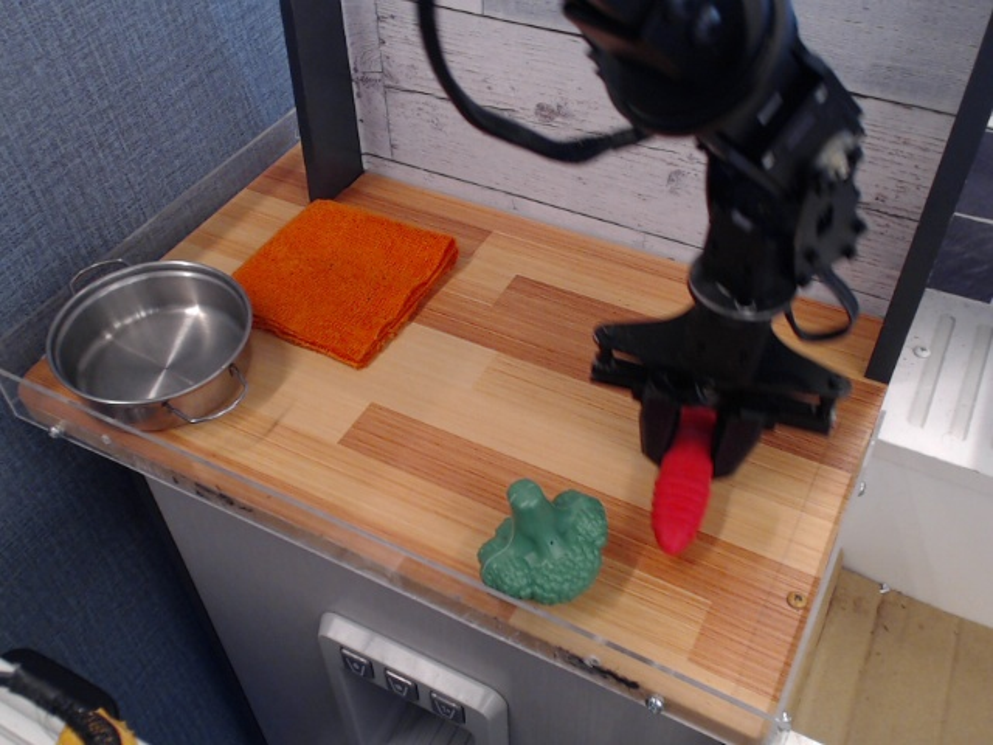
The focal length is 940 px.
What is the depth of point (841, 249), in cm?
33.7
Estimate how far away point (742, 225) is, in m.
0.325
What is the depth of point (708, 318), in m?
0.358
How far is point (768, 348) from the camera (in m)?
0.390
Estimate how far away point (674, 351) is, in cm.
38.8
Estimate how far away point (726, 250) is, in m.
0.337
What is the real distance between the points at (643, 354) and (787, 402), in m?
0.065
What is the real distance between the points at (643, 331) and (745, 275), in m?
0.067
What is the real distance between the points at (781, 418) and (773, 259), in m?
0.096
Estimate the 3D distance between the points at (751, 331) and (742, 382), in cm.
2.9
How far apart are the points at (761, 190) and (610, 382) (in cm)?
11.3
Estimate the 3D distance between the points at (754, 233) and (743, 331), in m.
0.048
